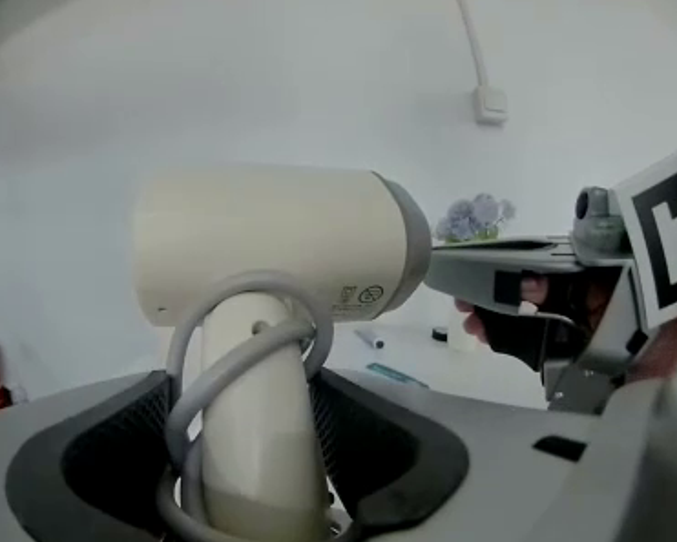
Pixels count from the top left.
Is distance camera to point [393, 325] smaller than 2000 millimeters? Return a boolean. true
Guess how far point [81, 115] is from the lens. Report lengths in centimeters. 57.5
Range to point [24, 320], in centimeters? 69.0
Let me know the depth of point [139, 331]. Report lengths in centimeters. 72.1
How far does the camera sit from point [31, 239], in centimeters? 63.5
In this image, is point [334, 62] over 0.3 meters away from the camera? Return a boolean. true
